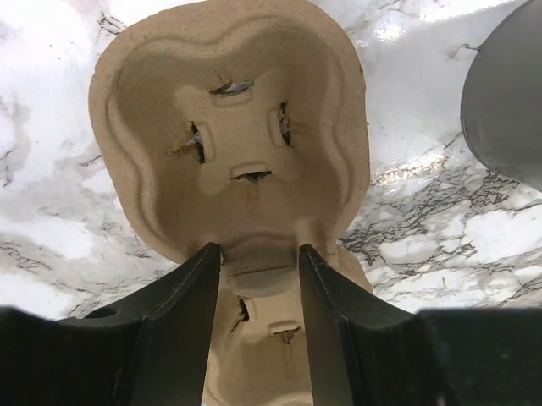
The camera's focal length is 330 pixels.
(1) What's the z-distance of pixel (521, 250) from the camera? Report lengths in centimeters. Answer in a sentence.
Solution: Pixel (521, 250) is at a depth of 23.2 cm.
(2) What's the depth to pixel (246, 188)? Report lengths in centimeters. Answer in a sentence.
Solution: In camera coordinates, pixel (246, 188) has a depth of 17.3 cm.
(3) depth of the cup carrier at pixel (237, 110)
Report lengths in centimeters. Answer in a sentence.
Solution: The cup carrier at pixel (237, 110) sits 16.3 cm from the camera.
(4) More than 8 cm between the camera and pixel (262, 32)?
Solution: yes
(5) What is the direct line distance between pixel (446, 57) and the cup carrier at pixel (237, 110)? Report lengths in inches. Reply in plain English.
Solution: Straight-line distance, pixel (446, 57) to the cup carrier at pixel (237, 110): 4.7 in.
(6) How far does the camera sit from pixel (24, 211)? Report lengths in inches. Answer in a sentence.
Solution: In this image, the depth of pixel (24, 211) is roughly 8.2 in.
